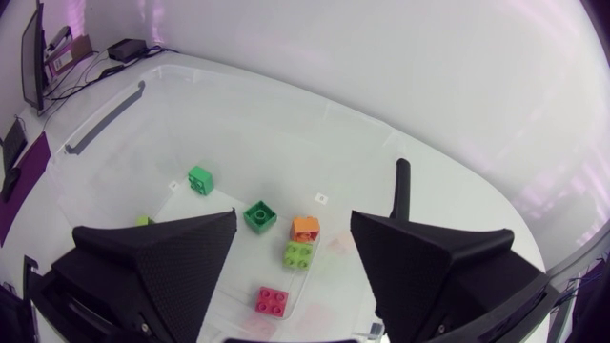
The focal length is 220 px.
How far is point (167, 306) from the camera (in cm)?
4.6
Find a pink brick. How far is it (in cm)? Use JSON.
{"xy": [272, 300], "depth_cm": 20.0}
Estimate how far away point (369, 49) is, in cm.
39.6
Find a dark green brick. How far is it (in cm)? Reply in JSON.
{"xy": [259, 216], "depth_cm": 27.6}
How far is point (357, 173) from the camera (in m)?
0.199
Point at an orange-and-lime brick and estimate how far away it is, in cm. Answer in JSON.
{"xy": [304, 237], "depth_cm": 25.8}
